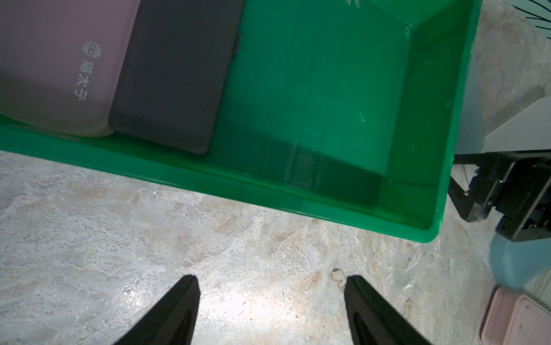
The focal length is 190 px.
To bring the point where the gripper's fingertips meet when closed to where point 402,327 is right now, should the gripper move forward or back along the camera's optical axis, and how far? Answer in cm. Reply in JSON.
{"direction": "back", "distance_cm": 3.3}

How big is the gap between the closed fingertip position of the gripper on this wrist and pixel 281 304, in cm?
12.8

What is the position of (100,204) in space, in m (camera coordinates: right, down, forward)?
(-0.139, 0.023, 0.155)

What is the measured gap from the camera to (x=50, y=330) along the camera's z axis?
14.7 cm

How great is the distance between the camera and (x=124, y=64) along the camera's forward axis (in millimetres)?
133

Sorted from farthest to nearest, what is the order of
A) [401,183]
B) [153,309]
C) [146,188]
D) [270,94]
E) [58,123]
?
[401,183], [270,94], [146,188], [58,123], [153,309]

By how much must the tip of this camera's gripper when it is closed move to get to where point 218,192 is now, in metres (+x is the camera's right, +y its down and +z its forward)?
(-0.034, -0.040, 0.024)

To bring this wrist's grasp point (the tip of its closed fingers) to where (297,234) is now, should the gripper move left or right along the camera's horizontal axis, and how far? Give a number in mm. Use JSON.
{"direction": "right", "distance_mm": 26}

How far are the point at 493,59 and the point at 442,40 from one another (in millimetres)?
181

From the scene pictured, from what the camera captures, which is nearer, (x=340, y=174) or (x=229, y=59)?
(x=229, y=59)

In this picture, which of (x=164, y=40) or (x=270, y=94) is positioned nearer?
(x=164, y=40)

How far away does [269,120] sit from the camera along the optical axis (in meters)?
0.187

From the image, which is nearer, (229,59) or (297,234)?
(229,59)

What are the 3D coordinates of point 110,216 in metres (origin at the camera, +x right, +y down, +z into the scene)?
(-0.132, 0.033, 0.157)

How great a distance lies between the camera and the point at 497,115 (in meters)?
0.290

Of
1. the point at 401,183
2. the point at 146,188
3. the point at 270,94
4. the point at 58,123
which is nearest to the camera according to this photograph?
the point at 58,123

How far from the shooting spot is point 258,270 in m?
0.191

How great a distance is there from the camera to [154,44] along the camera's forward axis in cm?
13.7

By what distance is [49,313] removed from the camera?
14.7cm

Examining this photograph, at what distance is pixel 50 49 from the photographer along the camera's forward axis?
0.411 feet

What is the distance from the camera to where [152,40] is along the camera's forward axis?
0.136 m

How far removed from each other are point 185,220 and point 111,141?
0.258ft

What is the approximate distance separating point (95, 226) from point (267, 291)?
0.159 m

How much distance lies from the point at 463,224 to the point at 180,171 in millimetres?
371

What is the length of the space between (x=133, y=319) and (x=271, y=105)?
213mm

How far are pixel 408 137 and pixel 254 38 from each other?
187mm

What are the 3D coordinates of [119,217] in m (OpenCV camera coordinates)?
(-0.126, 0.033, 0.158)
